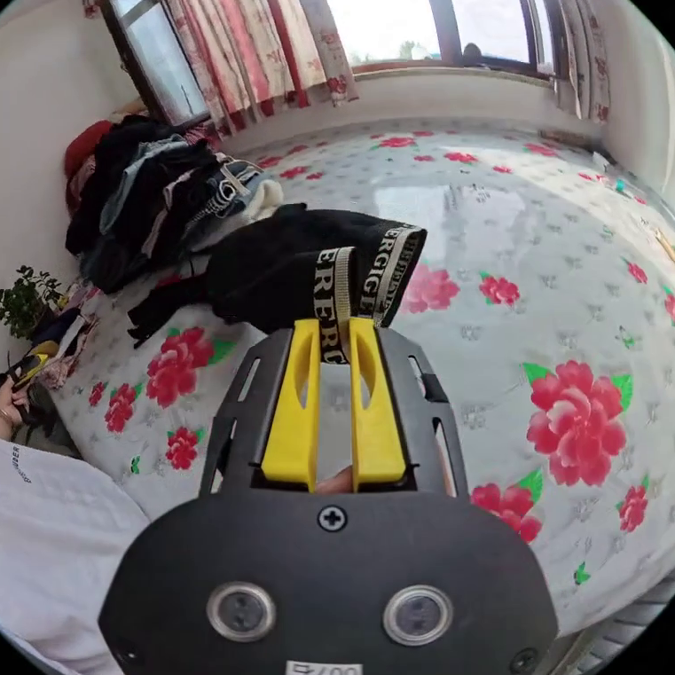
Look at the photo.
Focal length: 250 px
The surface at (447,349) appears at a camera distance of 40.2 cm.
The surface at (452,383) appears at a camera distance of 36.8 cm.
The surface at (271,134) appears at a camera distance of 140.9 cm.
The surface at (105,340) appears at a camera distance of 66.8 cm.
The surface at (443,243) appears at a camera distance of 55.0 cm.
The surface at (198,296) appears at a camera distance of 62.3 cm.
